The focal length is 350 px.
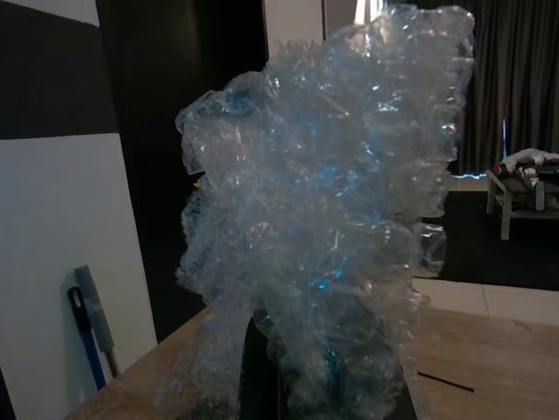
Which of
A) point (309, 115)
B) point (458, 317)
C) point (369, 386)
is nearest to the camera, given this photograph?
point (369, 386)

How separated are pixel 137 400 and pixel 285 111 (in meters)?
0.477

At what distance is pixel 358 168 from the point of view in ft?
0.273

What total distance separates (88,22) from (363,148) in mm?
969

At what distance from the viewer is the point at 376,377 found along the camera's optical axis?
69 mm

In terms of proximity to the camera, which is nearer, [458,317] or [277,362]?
[277,362]

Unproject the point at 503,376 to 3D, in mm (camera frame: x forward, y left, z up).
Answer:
(409, -254, -193)

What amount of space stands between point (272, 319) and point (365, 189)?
0.118 ft

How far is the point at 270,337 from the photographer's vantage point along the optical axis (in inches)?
3.04

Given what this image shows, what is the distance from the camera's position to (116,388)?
0.471 m

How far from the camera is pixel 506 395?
385mm

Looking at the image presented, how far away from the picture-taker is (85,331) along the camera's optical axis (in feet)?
2.504

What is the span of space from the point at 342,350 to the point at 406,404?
0.66 inches

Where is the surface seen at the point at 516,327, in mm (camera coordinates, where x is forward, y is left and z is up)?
(505, -333, -170)

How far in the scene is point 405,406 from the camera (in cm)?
7.1

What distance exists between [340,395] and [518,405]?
1.363 feet

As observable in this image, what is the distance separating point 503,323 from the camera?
51.9cm

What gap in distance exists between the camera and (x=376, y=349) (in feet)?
0.231

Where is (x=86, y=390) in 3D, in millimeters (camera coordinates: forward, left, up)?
(777, 423, -399)

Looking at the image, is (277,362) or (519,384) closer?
(277,362)

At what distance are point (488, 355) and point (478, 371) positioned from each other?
1.48 inches

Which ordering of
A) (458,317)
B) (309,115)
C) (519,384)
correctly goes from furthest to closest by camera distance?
1. (458,317)
2. (519,384)
3. (309,115)

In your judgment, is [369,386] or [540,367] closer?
[369,386]
